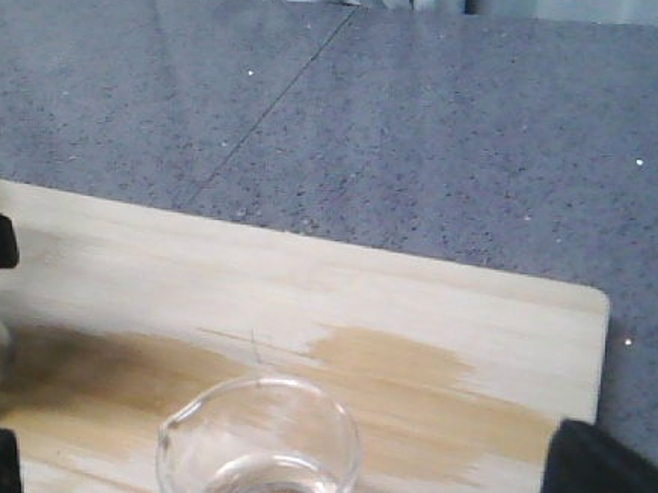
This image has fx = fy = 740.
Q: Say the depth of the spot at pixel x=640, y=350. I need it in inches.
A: 11.9 inches
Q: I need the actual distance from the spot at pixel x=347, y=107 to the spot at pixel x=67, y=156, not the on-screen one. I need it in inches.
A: 7.0 inches
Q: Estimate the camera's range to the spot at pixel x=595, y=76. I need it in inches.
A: 19.3 inches
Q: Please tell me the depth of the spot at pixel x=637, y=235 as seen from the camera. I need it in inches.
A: 14.2 inches
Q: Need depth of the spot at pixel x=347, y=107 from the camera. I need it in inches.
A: 18.9 inches
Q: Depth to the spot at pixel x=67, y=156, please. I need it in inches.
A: 17.7 inches
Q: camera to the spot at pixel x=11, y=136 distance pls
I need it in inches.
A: 18.7 inches
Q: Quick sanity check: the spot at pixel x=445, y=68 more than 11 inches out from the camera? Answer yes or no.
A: yes
